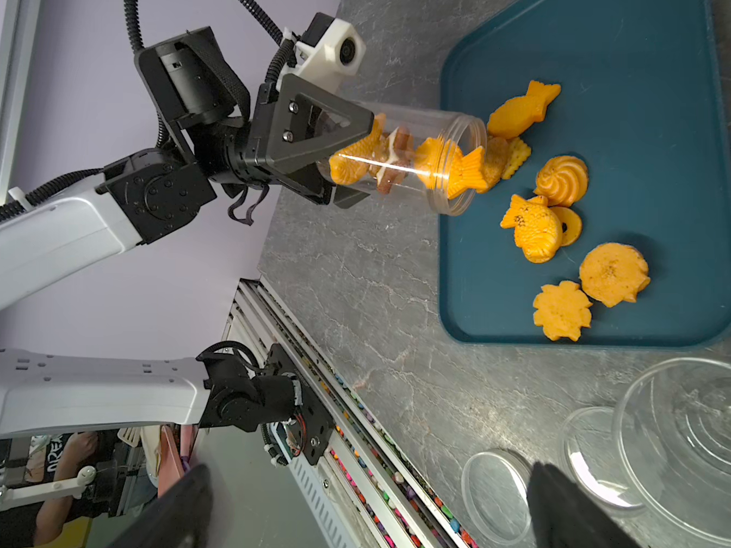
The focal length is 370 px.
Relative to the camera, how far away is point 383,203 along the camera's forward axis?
18.78 inches

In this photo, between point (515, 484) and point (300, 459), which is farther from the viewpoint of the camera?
point (300, 459)

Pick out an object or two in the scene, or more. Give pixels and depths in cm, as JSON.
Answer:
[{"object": "teal tray", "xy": [646, 77], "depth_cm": 27.2}, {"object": "jar", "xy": [415, 156], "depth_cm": 24.4}]

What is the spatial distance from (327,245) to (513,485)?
0.376 meters

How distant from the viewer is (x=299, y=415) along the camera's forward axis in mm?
527

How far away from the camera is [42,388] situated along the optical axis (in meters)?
0.341

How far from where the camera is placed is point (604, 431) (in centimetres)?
26.0

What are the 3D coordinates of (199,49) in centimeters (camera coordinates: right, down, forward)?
(-12.1, -15.3, 27.1)

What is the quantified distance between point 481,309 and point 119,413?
1.278ft

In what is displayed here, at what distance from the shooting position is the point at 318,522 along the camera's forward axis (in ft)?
1.570

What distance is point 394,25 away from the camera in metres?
0.515

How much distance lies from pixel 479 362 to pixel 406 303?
11.1cm

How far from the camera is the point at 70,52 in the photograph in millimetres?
502

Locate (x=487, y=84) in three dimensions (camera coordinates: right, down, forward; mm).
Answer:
(127, -182, 380)

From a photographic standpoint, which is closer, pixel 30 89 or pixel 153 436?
pixel 30 89

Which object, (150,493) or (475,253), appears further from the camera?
(150,493)

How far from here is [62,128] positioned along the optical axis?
0.525m

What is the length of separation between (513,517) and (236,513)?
544 mm
